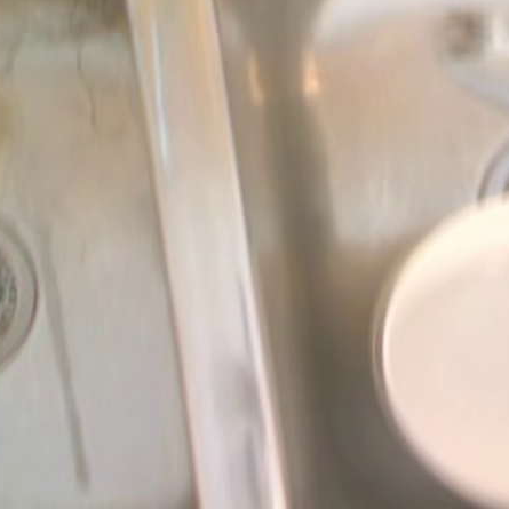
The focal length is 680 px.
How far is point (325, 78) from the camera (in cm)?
40.9
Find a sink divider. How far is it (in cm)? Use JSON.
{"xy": [206, 246], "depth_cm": 22.3}
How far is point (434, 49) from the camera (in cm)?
41.1
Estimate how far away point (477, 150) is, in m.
0.410
